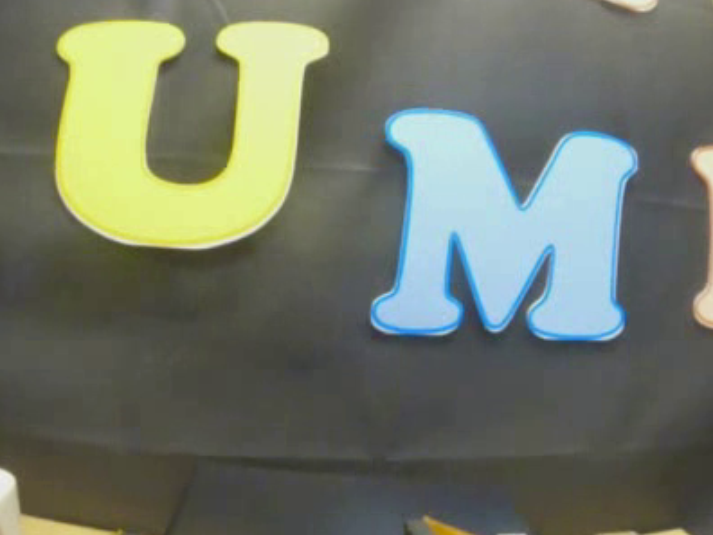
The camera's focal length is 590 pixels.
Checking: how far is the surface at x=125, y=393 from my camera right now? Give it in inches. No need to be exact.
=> 26 inches, roughly.
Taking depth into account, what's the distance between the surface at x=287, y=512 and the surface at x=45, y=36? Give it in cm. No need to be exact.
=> Roughly 74 centimeters in a straight line.
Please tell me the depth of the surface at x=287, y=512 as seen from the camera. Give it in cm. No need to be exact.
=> That's 48 centimeters.
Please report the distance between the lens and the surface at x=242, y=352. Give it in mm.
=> Looks like 685 millimeters.
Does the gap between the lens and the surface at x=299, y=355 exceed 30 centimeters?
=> yep
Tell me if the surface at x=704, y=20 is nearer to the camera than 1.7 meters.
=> yep
